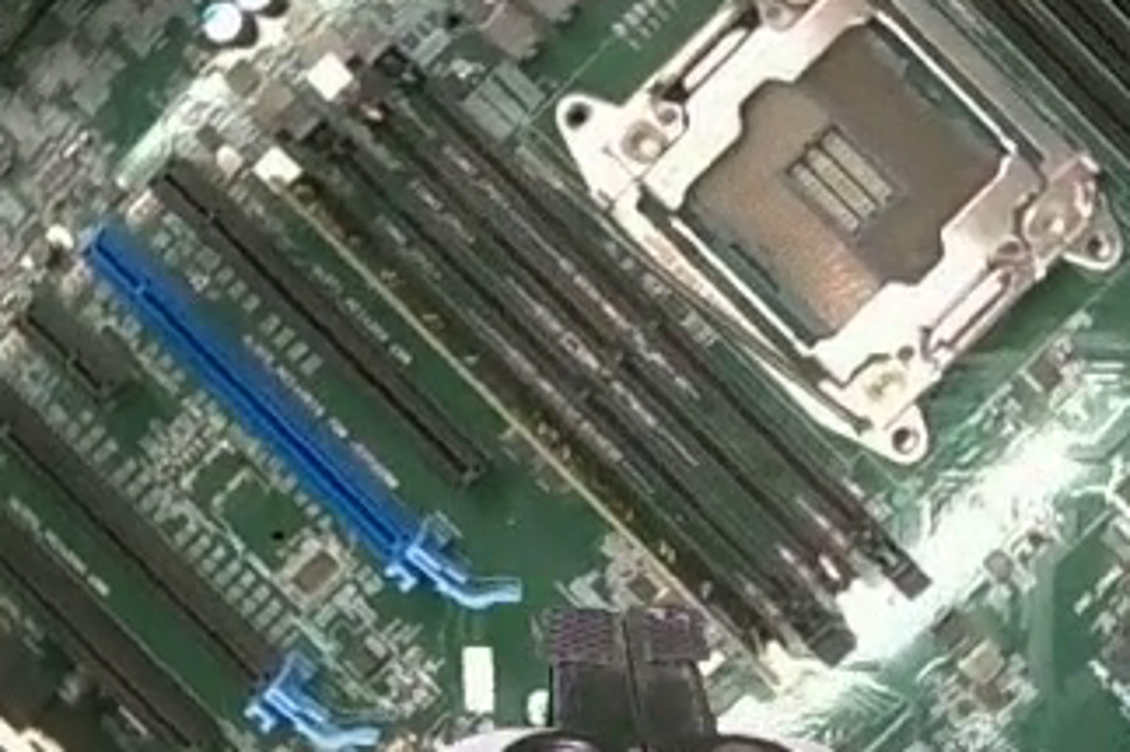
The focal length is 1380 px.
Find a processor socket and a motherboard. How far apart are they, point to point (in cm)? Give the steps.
Processor socket: at (823, 169), depth ≈ 28.1 cm
Motherboard: at (655, 127), depth ≈ 27.9 cm
Gap across the image ≈ 3.5 cm
Depth gap = 28.1 − 27.9 = 0.2 cm
Distance = √(gap across the image² + depth gap²) = √(3.5² + 0.2²) = 3.5 cm
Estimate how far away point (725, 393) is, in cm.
28.1
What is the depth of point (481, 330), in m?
0.286
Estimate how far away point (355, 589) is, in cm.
28.9
